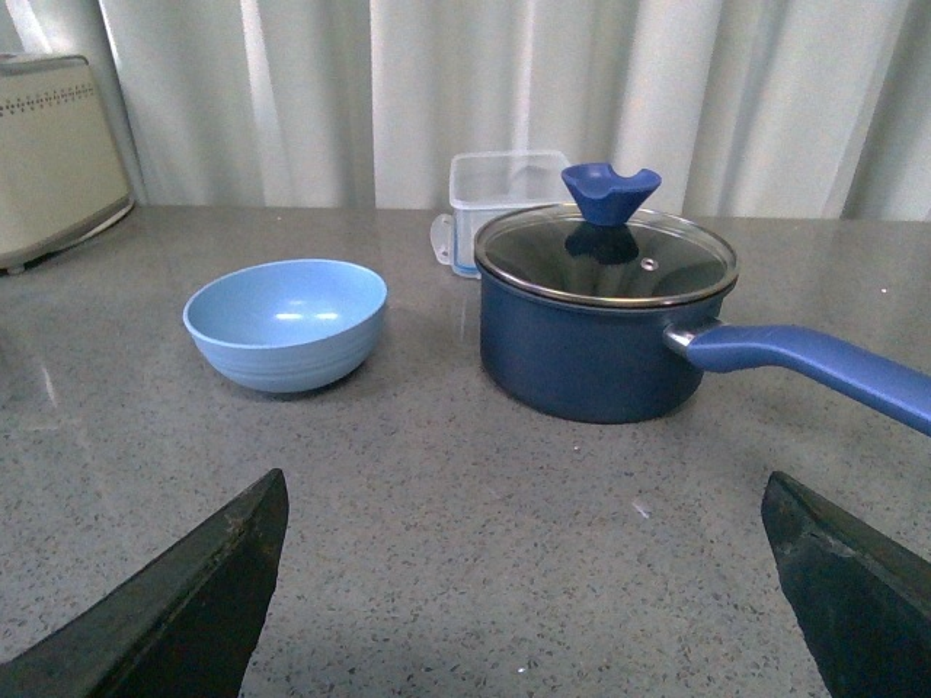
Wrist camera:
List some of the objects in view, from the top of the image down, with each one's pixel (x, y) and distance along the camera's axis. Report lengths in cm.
1. white curtain: [764, 108]; 67.7 cm
2. beige toaster: [64, 181]; 62.0 cm
3. clear plastic container: [483, 186]; 72.6 cm
4. blue pot with lid: [604, 307]; 31.6 cm
5. light blue bowl: [303, 325]; 45.3 cm

